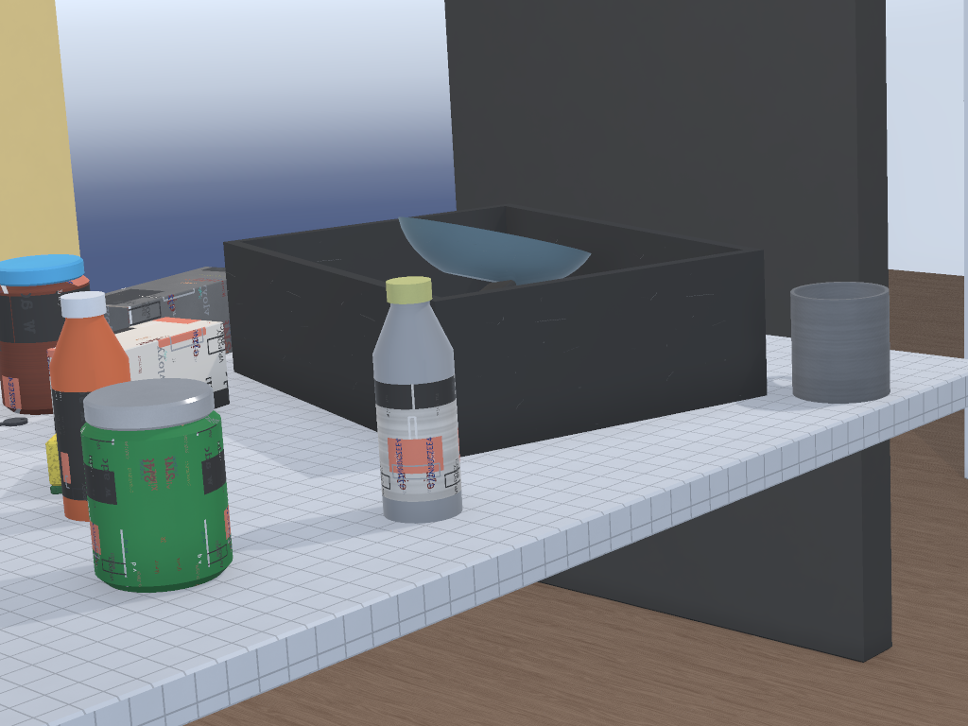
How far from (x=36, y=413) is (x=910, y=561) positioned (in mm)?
2287

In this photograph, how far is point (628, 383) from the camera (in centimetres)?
154.3

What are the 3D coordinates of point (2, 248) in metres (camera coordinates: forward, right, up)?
(4.259, -1.034, 0.247)

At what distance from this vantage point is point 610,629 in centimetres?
336.7

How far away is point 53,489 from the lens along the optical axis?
143.6 centimetres

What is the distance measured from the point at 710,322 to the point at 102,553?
569 mm

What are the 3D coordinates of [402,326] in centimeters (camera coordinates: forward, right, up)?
(130.0, -5.4, 2.4)

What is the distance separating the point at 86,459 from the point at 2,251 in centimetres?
316.9

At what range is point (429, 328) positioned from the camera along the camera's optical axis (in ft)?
4.277

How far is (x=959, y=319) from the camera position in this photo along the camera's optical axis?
569.5cm

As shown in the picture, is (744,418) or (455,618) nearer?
(744,418)

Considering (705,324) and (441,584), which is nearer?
(441,584)

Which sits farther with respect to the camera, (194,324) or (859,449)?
(194,324)

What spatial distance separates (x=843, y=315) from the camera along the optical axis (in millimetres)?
1558

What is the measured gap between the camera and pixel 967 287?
402.8 centimetres

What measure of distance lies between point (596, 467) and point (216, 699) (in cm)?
42.2

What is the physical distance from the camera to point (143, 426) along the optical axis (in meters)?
1.183

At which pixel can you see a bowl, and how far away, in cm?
(490, 252), 167.2 cm
